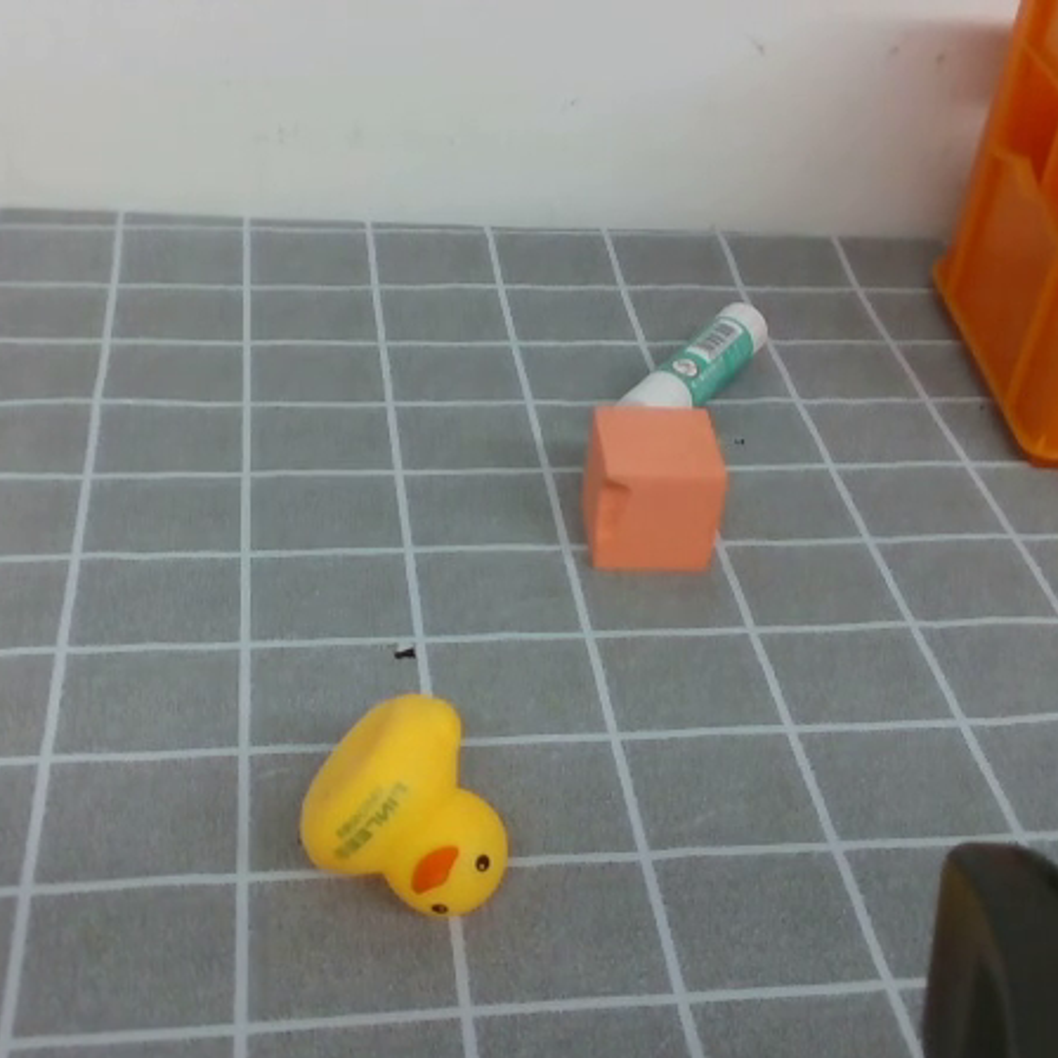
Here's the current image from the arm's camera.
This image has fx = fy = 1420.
The small orange cube measures 0.043 meters across.
A string stretched from the small orange cube at (657, 478) to the green-and-white tube at (726, 343) would measure 0.119 meters.
From the lens, the green-and-white tube is about 0.518 meters away.
